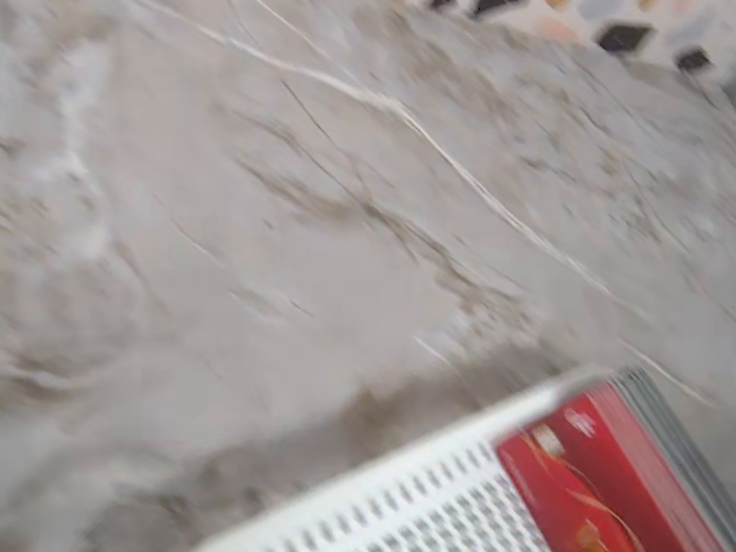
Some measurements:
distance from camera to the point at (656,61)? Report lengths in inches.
30.2 inches or so.

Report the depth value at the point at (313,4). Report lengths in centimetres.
Depth: 50.8 centimetres.

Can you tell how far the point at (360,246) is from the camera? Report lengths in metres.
It's roughly 0.411 metres from the lens.

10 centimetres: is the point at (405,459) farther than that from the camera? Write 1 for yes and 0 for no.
1

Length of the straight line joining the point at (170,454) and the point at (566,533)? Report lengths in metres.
~0.188 metres

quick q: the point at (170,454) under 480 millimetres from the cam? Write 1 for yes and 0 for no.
1

